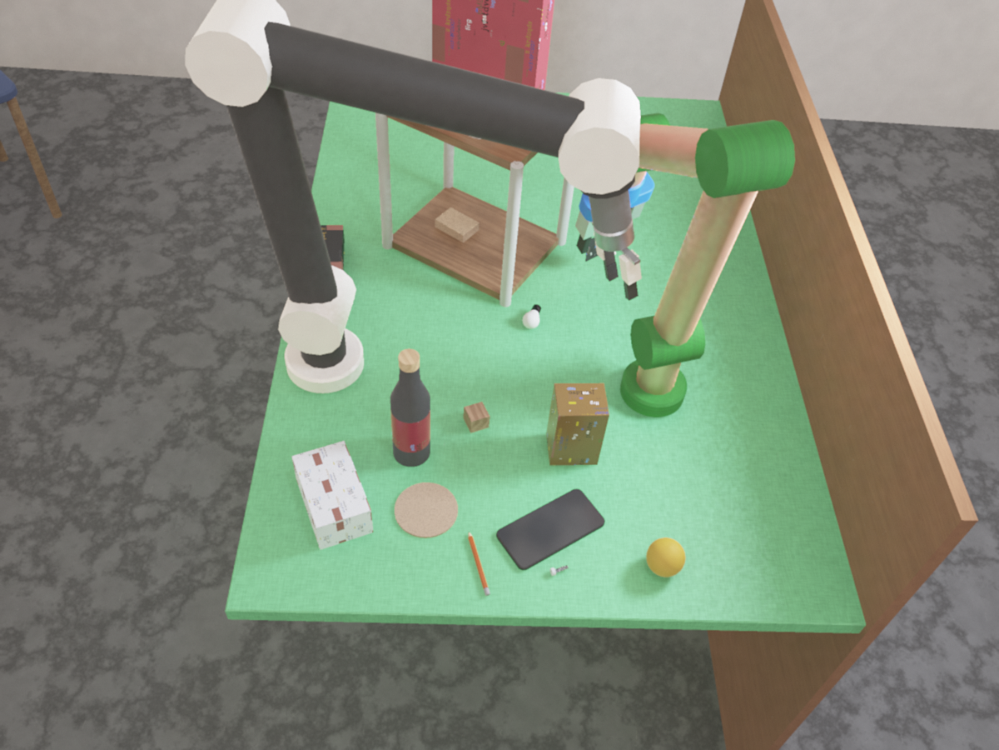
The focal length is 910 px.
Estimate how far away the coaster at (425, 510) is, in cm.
139.4
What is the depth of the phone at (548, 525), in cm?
142.2
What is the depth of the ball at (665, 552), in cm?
126.0
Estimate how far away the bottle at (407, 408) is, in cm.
135.3
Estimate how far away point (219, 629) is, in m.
2.060
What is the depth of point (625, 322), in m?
1.683
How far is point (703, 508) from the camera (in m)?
1.429
